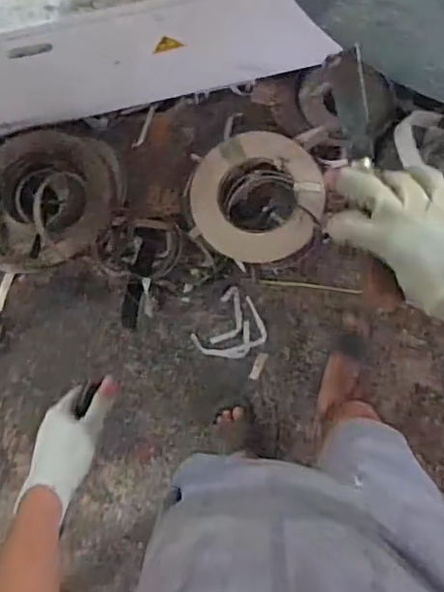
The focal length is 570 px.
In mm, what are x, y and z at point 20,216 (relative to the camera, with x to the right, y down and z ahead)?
(-498, -210, 1456)

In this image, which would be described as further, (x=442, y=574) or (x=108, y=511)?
(x=108, y=511)

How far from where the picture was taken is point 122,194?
155.1cm

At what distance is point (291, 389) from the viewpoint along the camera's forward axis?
154.5 centimetres

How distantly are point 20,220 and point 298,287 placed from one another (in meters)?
0.729

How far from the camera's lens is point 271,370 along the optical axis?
1.548 m

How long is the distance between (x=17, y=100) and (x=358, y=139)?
0.918m

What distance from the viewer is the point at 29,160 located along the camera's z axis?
1.384 m

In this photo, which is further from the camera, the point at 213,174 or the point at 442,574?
the point at 213,174

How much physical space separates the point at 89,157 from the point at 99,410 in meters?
0.858

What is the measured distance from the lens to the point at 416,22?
64.9 centimetres

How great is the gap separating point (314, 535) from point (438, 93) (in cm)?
47.4

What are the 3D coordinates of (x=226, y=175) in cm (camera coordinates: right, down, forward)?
(1.2, -32.9, 151.5)

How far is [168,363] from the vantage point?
5.166 ft

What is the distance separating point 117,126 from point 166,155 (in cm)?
18.0

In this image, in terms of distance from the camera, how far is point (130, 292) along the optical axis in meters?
1.569

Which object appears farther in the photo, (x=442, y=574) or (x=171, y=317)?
(x=171, y=317)

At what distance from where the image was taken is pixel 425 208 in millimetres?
459

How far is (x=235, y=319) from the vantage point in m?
1.554

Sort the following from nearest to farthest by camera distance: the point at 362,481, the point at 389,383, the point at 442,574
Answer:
1. the point at 442,574
2. the point at 362,481
3. the point at 389,383

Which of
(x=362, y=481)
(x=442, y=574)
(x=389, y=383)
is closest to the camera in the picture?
(x=442, y=574)

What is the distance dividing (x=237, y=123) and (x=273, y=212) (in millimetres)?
282

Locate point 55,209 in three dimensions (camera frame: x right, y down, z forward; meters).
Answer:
(-0.401, -0.220, 1.411)
